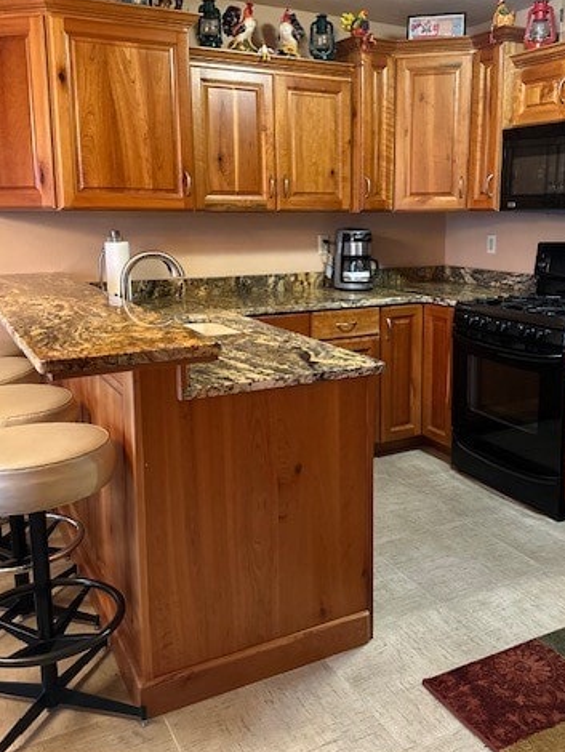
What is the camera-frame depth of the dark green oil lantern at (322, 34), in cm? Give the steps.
Edges: (322, 14), (322, 60)
True size across the line of sight ≈ 24.9 cm
Apparent size = 60 - 14 = 46 px
Focal length ≈ 700 px
Depth = focal length × true size / apparent size = 700 × 24.9 / 46 = 378.9 cm
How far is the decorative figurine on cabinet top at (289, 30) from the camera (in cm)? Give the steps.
Edges: (291, 9), (291, 57)
True size across the line of sight ≈ 24.8 cm
Apparent size = 57 - 9 = 48 px
Depth = focal length × true size / apparent size = 700 × 24.8 / 48 = 361.7 cm
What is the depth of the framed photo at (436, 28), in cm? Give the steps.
Edges: (406, 28), (466, 25)
True size across the line of sight ≈ 32.3 cm
Apparent size = √((466 - 406)² + (28 - 25)²) = 60 px
Depth = focal length × true size / apparent size = 700 × 32.3 / 60 = 376.8 cm
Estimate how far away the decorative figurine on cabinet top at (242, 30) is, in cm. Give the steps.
Edges: (246, 3), (246, 51)
True size across the line of sight ≈ 24.1 cm
Apparent size = 51 - 3 = 48 px
Depth = focal length × true size / apparent size = 700 × 24.1 / 48 = 351.5 cm
